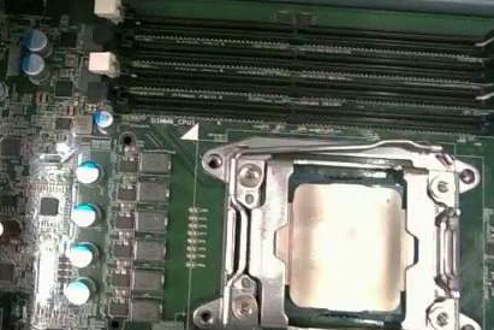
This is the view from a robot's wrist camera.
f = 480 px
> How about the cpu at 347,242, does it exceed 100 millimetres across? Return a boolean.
False
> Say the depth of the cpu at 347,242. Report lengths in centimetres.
16.7
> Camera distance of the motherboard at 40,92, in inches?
7.1
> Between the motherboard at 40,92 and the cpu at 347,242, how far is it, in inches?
4.9
